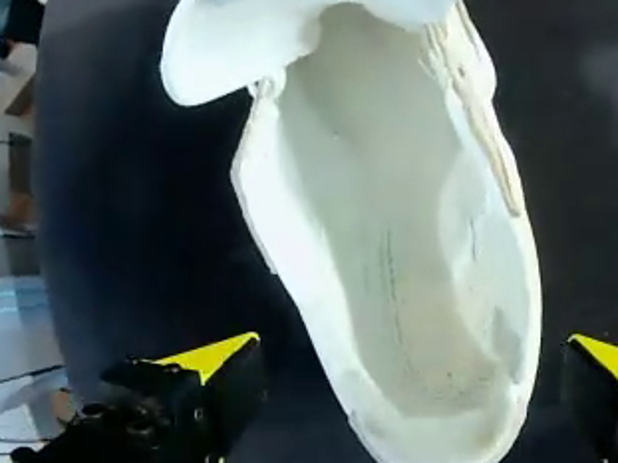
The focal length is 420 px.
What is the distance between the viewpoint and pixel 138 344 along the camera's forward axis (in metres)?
0.291

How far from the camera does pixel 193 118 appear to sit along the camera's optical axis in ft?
0.892

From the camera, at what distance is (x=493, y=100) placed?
20.3cm

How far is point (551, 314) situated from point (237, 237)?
188mm

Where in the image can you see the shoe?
(396,279)

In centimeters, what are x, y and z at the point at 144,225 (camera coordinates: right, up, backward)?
(-12.0, 0.2, -28.7)

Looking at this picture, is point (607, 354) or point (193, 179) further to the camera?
point (193, 179)

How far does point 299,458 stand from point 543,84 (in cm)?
27.5

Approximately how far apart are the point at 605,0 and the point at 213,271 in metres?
0.300

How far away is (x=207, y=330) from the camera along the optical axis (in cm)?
26.8

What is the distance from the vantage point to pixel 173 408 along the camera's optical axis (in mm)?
77

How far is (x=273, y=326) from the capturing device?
25.0 cm

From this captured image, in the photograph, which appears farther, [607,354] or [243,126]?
[243,126]

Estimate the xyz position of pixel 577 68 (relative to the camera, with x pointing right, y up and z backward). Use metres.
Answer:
(0.147, 0.091, -0.185)

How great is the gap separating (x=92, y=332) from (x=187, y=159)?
17.1 cm

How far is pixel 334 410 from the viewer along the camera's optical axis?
23.8 centimetres

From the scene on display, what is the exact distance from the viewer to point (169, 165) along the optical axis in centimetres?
27.8

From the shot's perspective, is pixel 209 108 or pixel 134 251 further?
pixel 134 251
